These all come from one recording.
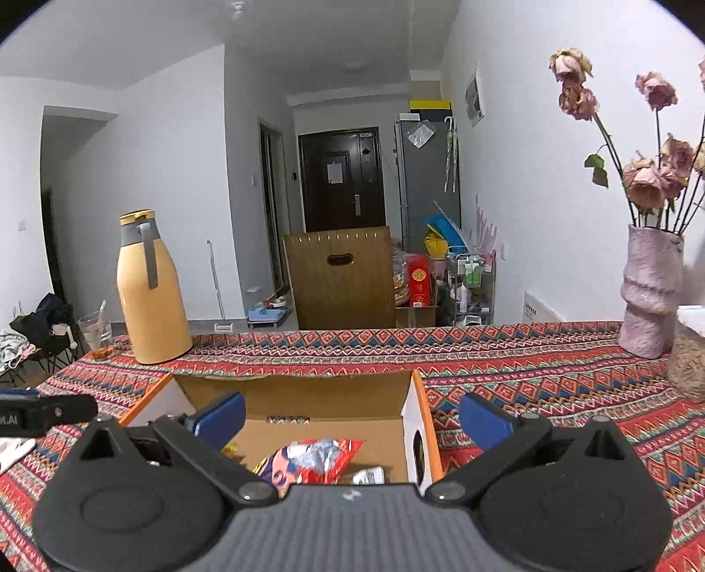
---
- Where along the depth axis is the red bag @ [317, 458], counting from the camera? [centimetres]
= 28
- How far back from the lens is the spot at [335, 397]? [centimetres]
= 39
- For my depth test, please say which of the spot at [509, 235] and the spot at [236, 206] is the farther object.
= spot at [236, 206]
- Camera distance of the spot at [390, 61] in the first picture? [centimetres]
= 290
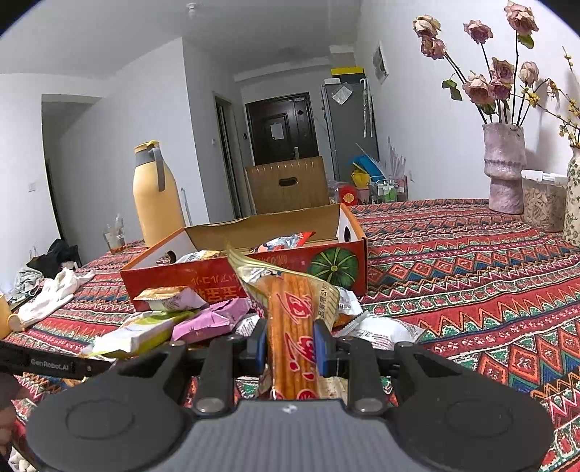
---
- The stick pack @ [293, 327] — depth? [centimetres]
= 12
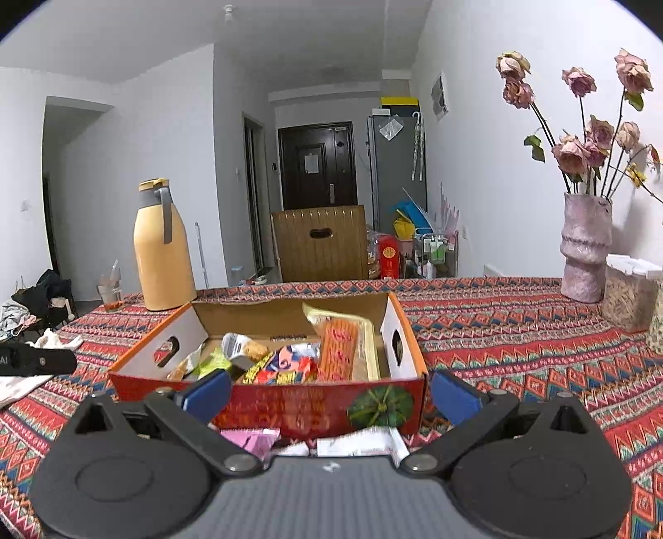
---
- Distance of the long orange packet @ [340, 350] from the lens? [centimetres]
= 33
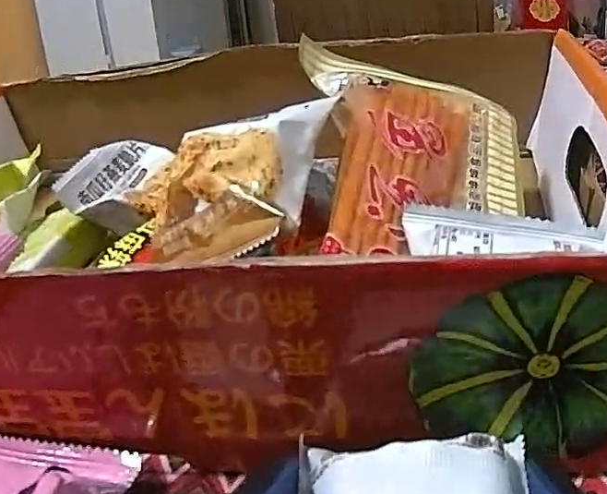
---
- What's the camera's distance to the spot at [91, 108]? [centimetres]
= 38
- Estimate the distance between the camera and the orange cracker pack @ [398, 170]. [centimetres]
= 22
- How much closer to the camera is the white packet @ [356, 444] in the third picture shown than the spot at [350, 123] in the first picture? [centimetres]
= 391
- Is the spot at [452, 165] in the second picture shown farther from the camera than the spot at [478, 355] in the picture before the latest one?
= yes
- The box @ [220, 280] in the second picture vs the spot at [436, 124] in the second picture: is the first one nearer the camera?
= yes
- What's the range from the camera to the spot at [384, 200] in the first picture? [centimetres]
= 455
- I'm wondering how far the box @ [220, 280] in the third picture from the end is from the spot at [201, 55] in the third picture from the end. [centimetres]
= 375
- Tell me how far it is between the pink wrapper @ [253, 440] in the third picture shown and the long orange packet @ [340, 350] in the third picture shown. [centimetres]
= 14
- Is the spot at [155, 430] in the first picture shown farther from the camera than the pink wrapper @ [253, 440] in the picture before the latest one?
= no
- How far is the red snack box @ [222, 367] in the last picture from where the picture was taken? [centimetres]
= 16
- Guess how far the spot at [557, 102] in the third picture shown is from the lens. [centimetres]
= 62
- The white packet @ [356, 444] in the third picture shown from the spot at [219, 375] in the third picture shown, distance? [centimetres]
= 16
